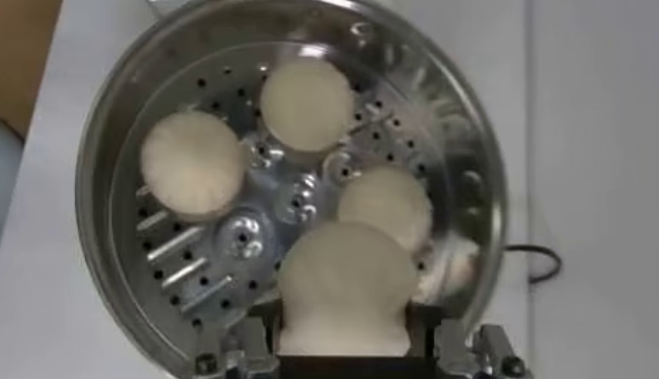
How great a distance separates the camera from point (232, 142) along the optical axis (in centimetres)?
33.9

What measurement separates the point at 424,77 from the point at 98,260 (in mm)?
267

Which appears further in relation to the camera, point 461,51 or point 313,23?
point 461,51

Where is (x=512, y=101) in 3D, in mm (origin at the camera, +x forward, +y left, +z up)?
(634, -248, 120)

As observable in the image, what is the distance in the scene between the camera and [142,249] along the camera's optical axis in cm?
33.5

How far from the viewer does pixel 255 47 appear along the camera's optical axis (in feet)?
1.257

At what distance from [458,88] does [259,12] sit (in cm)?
16.0

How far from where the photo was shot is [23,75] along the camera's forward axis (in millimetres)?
1172

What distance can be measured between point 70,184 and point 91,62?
5.52 inches

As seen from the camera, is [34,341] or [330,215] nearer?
[330,215]

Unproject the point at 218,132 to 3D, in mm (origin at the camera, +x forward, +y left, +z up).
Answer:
(334, 80, 41)

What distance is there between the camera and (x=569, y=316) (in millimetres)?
571

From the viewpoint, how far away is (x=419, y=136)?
0.393m

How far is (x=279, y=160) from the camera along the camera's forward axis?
0.375 m

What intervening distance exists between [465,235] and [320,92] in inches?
6.15

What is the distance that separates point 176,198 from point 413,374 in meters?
0.227

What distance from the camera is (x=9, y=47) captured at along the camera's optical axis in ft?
3.880

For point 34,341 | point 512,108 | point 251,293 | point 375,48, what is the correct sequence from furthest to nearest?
point 512,108, point 34,341, point 375,48, point 251,293

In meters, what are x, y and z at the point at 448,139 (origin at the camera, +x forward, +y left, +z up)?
(0.368, -0.094, 0.039)

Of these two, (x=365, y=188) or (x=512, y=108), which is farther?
(x=512, y=108)

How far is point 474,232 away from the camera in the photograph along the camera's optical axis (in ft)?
1.132

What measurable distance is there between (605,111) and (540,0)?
0.599ft

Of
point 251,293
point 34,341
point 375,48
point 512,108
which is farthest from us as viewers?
point 512,108
